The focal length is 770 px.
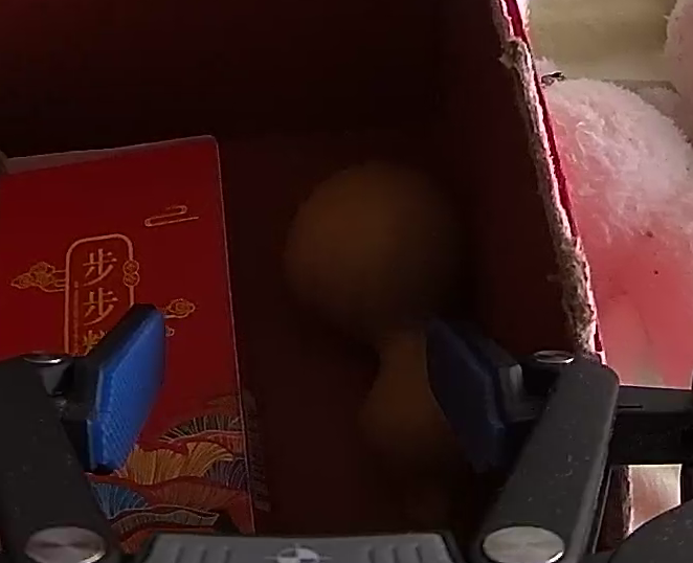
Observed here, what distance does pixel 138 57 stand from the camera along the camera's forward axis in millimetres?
232

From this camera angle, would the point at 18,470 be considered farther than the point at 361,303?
No

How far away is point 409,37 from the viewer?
0.24 meters

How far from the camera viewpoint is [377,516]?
0.23 metres

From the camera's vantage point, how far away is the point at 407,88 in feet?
0.85

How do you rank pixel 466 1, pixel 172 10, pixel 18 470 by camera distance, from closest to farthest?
pixel 18 470 < pixel 466 1 < pixel 172 10

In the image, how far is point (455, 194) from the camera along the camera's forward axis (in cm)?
23.2

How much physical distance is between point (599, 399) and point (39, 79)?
0.697 ft

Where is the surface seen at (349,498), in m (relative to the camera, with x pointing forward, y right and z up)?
(0.231, 0.001, -0.066)

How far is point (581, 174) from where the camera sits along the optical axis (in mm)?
203

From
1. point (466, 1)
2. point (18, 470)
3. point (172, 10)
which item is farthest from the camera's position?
point (172, 10)

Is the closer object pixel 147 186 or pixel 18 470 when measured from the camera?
pixel 18 470

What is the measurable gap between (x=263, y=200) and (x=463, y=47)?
100 millimetres

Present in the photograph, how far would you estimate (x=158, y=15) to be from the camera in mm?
217

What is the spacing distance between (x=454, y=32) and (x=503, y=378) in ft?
0.43

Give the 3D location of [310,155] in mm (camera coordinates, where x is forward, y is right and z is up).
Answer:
(279, -13, 45)

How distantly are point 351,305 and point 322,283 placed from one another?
1.0cm

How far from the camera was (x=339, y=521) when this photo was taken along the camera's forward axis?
0.754 feet

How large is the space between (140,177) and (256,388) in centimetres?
7.5

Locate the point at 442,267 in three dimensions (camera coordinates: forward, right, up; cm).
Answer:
(22.2, 2.7, 0.4)

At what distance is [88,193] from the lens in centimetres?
23.5

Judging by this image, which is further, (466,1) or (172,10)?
(172,10)

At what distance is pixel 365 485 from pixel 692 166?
0.436ft
